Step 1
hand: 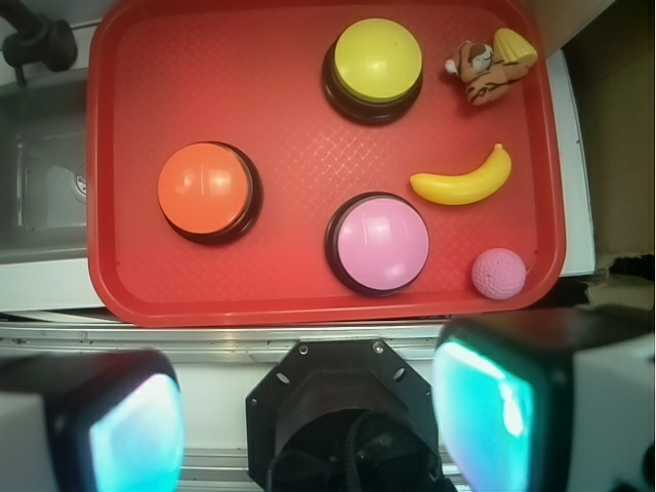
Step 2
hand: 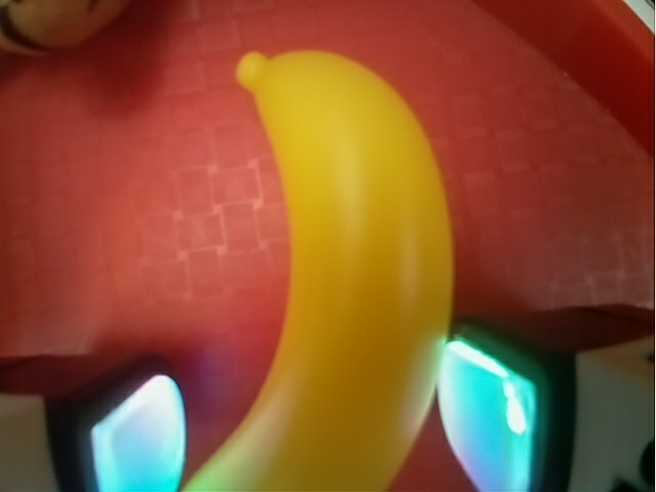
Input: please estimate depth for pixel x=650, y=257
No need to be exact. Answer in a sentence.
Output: I'd say 7 centimetres.
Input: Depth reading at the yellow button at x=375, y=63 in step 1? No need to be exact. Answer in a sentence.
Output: That's 26 centimetres.
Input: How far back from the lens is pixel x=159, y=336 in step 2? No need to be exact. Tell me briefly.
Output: Around 7 centimetres.
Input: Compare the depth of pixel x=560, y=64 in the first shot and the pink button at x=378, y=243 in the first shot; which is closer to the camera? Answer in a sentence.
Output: That would be the pink button at x=378, y=243 in the first shot.
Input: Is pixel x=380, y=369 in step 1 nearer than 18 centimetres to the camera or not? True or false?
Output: False.
